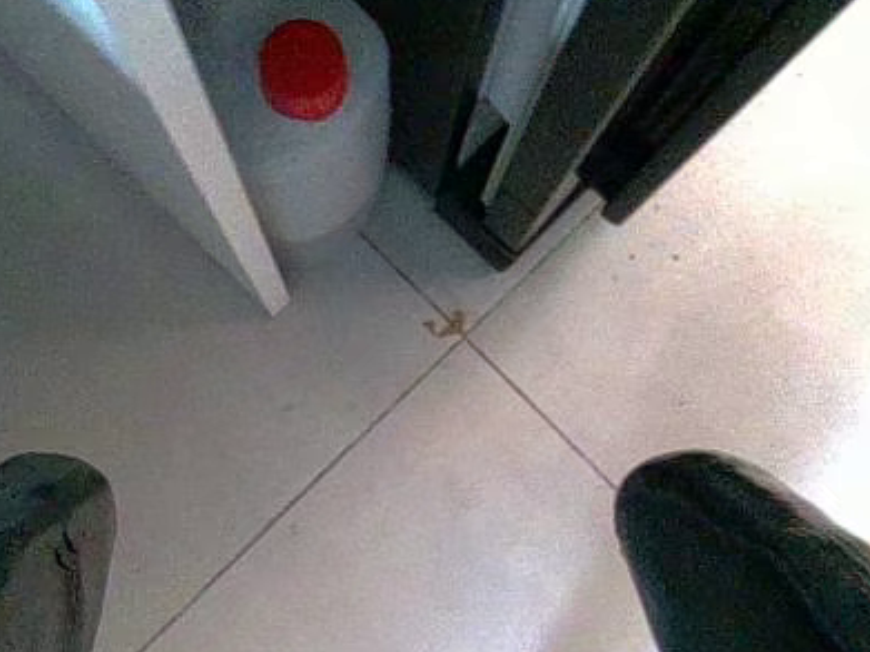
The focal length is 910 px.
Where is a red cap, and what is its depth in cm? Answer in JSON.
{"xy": [301, 70], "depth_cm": 42.9}
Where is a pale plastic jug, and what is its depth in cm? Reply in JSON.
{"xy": [297, 116], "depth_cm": 44.5}
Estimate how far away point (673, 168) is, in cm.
51.6
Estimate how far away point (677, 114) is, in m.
0.47
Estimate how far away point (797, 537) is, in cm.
7.7
